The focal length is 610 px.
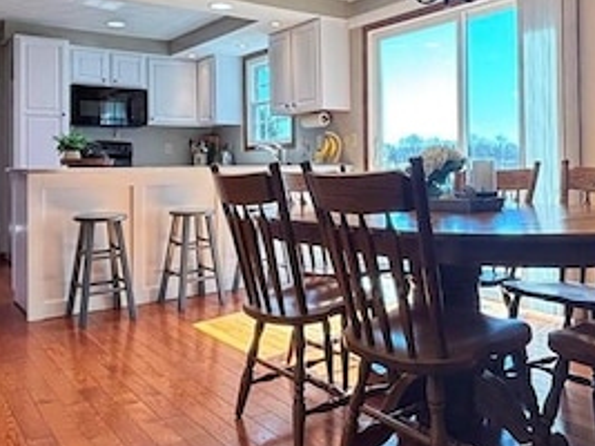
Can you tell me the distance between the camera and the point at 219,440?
218cm

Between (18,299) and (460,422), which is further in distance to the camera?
(18,299)

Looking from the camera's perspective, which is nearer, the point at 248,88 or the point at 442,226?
the point at 442,226

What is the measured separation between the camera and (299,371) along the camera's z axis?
6.94ft

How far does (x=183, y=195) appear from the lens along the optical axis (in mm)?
4523

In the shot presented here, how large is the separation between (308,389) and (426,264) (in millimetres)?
1312

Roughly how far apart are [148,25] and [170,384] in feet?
15.2

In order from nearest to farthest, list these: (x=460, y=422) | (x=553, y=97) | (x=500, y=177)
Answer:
(x=460, y=422) < (x=500, y=177) < (x=553, y=97)

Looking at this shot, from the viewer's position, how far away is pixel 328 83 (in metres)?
5.25

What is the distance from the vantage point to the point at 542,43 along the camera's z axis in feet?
11.7

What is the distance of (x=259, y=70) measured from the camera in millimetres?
6932

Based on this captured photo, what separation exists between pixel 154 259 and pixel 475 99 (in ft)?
8.38

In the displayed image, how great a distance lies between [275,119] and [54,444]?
187 inches

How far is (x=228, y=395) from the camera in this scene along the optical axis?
260 centimetres

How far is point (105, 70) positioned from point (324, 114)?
2.65 metres

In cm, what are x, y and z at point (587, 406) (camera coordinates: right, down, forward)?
(111, 69, 233)

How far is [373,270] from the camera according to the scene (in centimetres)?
163

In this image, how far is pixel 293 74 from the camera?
18.1ft

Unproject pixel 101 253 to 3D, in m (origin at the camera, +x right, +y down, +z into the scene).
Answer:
(-1.23, 0.17, 4.09)

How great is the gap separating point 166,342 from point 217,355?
409 mm

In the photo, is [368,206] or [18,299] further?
[18,299]

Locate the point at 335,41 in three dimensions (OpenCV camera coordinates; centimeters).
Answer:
(35, -162, 525)

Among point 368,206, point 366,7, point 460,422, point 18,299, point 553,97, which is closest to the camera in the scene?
point 368,206
